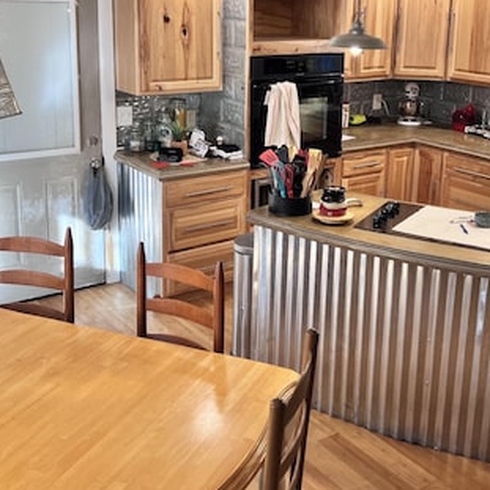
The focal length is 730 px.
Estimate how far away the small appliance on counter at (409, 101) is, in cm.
636.7
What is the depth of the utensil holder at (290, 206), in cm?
344.6
